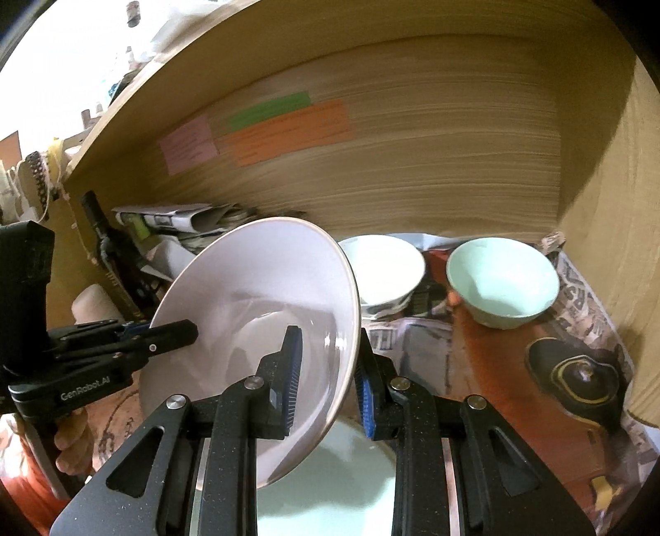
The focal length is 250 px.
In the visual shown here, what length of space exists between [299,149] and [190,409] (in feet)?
1.194

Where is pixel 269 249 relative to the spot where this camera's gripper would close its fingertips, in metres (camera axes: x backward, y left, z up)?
(-0.033, 0.034, 0.052)

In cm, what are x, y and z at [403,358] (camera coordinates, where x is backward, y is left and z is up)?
(-24.8, -8.8, -9.0)

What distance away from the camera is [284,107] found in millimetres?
313

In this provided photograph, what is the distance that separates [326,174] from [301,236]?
0.834 feet

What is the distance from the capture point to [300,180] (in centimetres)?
38.0

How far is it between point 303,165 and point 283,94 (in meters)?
0.116

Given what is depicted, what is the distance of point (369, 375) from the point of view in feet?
0.268

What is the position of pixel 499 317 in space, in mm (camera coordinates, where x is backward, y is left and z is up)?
(-198, -172, -43)

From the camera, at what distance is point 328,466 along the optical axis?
164 millimetres

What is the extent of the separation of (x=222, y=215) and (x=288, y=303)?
0.308m

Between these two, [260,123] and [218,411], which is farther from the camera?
[260,123]

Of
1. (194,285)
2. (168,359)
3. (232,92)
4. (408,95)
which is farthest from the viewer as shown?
(232,92)

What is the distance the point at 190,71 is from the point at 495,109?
0.381 m

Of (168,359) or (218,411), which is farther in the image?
(168,359)

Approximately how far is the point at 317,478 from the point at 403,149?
15.01 inches

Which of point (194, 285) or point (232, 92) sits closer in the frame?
point (194, 285)

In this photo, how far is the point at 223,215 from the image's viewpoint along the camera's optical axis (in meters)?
0.410

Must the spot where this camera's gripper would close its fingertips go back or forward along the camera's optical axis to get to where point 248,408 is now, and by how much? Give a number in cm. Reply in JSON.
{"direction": "back", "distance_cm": 6.2}

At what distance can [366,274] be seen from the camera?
36.9 cm

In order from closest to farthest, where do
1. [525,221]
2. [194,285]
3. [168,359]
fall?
[168,359]
[194,285]
[525,221]

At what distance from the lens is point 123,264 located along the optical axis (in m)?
0.303

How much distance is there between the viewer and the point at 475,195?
30.2 cm

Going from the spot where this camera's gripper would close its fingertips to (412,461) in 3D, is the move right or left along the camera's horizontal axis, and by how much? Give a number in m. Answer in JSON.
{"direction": "right", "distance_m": 0.021}

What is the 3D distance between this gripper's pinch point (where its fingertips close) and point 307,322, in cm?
2.4

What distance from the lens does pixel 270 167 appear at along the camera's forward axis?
1.245ft

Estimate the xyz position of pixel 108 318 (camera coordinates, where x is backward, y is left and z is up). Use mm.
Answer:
(-320, 362, -77)
